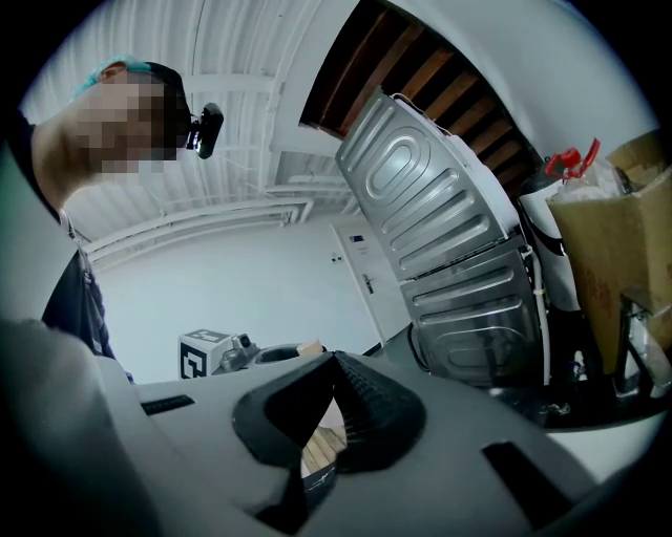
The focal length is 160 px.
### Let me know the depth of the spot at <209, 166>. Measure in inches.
about 46.8 in

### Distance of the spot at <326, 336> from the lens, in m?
about 1.938 m

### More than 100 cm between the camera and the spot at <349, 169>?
no

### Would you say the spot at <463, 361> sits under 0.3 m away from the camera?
no

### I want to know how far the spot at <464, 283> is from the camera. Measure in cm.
about 47.1 cm

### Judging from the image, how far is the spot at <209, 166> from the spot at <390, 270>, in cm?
about 298.2 cm

